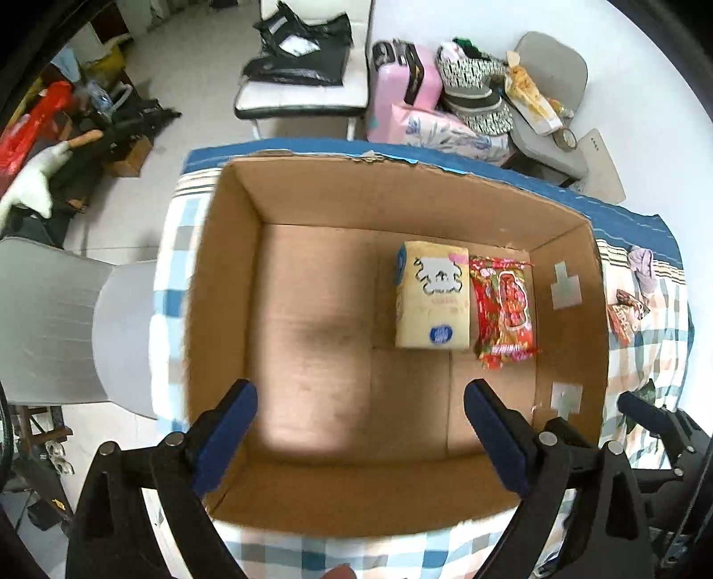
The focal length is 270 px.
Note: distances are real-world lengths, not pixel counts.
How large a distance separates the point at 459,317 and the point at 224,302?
7.61 inches

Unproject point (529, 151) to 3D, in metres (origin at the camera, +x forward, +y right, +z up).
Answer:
(0.729, 0.610, 0.544)

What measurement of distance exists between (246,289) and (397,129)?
84.8 cm

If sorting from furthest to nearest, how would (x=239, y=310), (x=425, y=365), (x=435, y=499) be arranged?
1. (x=425, y=365)
2. (x=239, y=310)
3. (x=435, y=499)

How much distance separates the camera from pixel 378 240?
27.1cm

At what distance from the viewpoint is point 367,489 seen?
190 millimetres

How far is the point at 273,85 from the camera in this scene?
2.118ft

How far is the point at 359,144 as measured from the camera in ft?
0.991

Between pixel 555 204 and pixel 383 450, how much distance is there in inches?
11.26

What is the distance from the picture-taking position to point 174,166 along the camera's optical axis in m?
1.022

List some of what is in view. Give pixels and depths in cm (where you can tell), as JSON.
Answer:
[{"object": "orange-red packet", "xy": [626, 314]}, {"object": "red snack bag", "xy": [506, 305], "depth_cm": 24.3}, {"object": "lilac cloth", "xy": [642, 263]}, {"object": "white chair", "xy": [303, 95], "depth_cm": 65.3}, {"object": "pink suitcase", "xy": [403, 89], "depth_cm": 70.5}, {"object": "pale yellow soft pack", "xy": [432, 295], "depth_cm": 22.5}]

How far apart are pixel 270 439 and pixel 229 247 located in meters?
0.177

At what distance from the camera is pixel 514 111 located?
0.726 metres

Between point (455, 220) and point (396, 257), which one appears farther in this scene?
point (396, 257)

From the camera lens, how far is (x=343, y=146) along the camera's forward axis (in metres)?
0.298

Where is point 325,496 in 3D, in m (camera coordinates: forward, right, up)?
(0.174, -0.027, -0.152)

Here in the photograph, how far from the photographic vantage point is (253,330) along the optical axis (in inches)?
9.60

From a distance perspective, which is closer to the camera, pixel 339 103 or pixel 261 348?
pixel 261 348
